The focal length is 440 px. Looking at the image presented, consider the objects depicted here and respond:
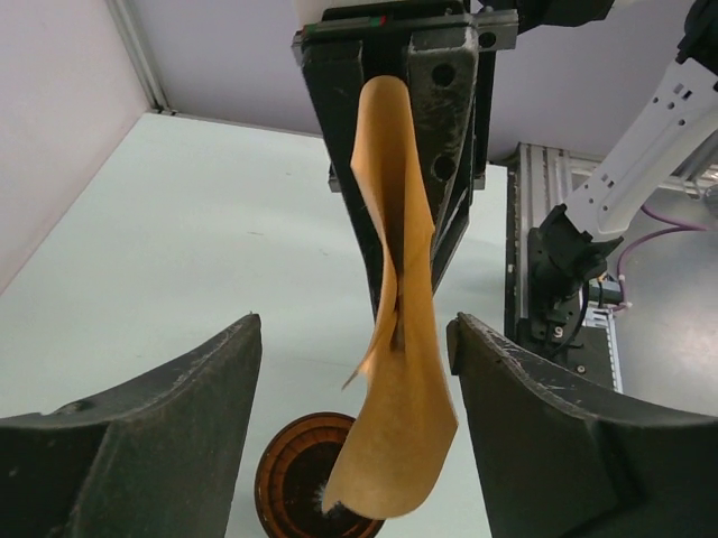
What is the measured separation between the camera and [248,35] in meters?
0.759

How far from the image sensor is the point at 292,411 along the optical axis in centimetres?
53.2

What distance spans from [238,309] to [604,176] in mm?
484

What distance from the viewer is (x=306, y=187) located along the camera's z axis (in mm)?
750

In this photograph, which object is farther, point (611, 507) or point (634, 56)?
point (634, 56)

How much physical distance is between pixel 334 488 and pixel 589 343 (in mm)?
555

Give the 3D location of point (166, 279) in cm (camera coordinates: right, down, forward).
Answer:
(-28.6, 1.1, 63.6)

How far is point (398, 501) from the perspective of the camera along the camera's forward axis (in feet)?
0.433

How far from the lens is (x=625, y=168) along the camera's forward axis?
1.471 feet

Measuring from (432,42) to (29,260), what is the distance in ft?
2.391

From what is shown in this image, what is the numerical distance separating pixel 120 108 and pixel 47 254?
12.48 inches

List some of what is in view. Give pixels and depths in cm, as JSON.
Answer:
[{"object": "filter", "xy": [398, 336], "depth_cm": 13.1}]

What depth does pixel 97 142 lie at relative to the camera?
75.8 cm

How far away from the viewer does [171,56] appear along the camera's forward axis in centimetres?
82.2

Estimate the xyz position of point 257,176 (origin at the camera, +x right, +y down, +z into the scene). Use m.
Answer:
(-0.184, -0.167, 0.763)

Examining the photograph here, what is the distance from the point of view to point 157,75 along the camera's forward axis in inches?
33.83

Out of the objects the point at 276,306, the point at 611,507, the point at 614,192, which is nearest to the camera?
the point at 611,507

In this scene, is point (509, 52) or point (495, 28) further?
point (509, 52)
